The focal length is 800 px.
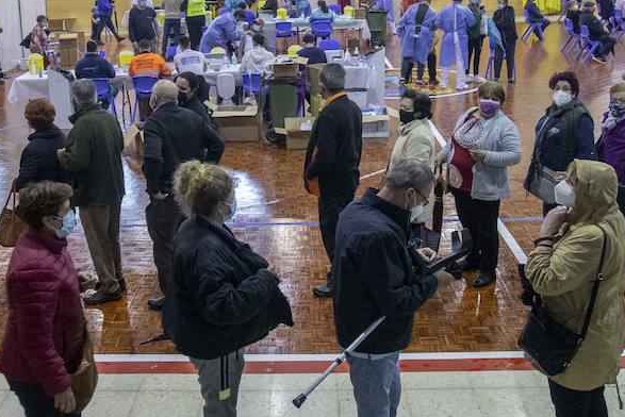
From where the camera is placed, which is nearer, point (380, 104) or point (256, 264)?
point (256, 264)

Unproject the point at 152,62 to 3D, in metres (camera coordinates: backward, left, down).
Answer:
(-9.82, 2.00, -1.83)

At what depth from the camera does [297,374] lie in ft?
15.6

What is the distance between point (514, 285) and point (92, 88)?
3.34 m

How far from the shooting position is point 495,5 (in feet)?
74.4

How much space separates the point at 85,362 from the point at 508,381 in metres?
2.43

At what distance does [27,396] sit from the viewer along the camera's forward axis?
10.4 ft

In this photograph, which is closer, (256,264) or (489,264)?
(256,264)

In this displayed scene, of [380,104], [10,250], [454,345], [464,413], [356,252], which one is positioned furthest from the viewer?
[380,104]

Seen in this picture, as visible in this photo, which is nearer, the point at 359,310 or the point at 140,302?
the point at 359,310

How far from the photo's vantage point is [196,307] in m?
3.15

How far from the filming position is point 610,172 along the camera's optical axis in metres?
3.05

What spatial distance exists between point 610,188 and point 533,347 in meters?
0.71

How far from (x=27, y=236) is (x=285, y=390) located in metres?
1.97

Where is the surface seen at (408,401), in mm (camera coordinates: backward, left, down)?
(-4467, -507, 1024)

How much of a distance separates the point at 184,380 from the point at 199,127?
1.67 metres

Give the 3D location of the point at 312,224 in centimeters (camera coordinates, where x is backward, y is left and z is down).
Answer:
(-727, 1, 14)

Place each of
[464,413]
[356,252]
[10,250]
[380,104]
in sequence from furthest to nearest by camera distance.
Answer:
[380,104]
[10,250]
[464,413]
[356,252]

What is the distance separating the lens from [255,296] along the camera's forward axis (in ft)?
10.2

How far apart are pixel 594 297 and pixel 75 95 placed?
358cm

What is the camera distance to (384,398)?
327 cm

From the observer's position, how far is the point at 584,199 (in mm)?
3110

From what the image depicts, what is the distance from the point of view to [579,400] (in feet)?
11.0
